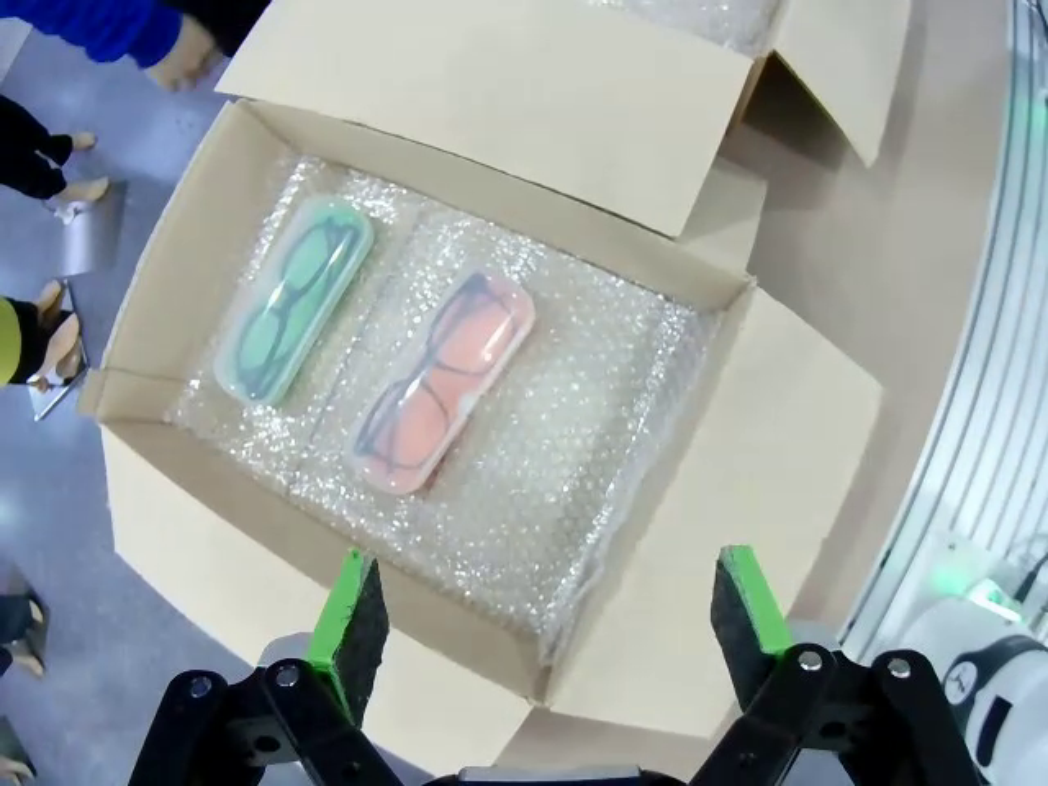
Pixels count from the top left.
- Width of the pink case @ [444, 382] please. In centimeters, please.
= 5.3
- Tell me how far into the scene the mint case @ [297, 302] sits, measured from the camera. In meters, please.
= 0.424
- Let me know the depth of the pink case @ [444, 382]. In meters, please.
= 0.409
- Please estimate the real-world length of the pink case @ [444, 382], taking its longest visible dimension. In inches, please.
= 6.8
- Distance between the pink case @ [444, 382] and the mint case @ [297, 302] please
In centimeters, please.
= 13.3
